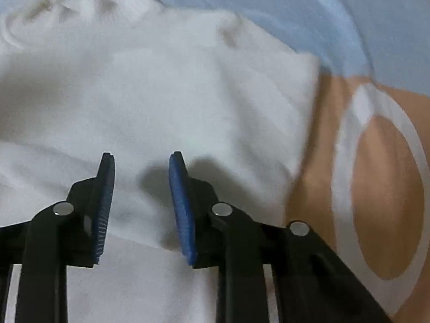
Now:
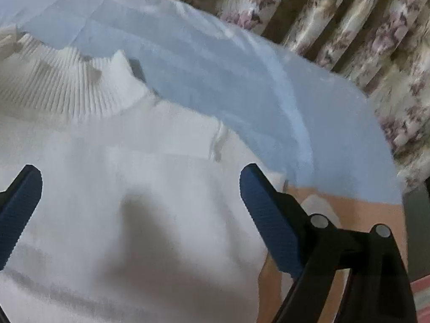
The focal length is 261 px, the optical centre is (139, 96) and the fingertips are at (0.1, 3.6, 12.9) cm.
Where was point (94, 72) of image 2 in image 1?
[109, 3]
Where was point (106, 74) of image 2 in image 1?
[119, 2]
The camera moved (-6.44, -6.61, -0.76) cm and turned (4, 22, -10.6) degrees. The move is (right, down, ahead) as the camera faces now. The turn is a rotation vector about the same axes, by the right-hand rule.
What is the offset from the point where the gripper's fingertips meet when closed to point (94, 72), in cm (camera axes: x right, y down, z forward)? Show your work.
Match in image 1: (109, 3)
Lens distortion: small
Without the rotation = (109, 3) rotated by (-4, -22, 10.6) degrees = (19, 0)
Parallax in x = 19 - 94 = -75 px
Pixels from centre = 19 - 139 = -120 px
Depth = (focal length * move right - pixels from centre * move ahead) / parallax = (261 * (-6.44) - (-120) * (-0.76)) / (-75) = (-1680.84 - 91.2) / (-75) = -1772.04 / (-75) = 23.6 cm
Right of the camera = (x - centre x) * depth / focal length = (94 - 139) * 23.6 / 261 = -4.1 cm
Down from the camera = (y - centre y) * depth / focal length = (72 - 96) * 23.6 / 261 = -2.2 cm
From the fingertips = (right, down, depth) - fingertips = (-4.1, -2.2, 23.6) - (0.1, 3.6, 12.9) = (-4.2, -5.8, 10.7) cm
Between the fingers? no
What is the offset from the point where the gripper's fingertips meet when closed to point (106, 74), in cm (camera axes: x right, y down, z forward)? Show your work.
Match in image 1: (119, 2)
Lens distortion: small
Without the rotation = (119, 2) rotated by (-4, -22, 10.6) degrees = (30, 2)
Parallax in x = 30 - 106 = -76 px
Pixels from centre = 30 - 139 = -109 px
Depth = (focal length * move right - pixels from centre * move ahead) / parallax = (261 * (-6.44) - (-109) * (-0.76)) / (-76) = (-1680.84 - 82.84) / (-76) = -1763.68 / (-76) = 23.2 cm
Right of the camera = (x - centre x) * depth / focal length = (106 - 139) * 23.2 / 261 = -2.9 cm
Down from the camera = (y - centre y) * depth / focal length = (74 - 96) * 23.2 / 261 = -2.0 cm
From the fingertips = (right, down, depth) - fingertips = (-2.9, -2.0, 23.2) - (0.1, 3.6, 12.9) = (-3.0, -5.6, 10.3) cm
Between the fingers? no
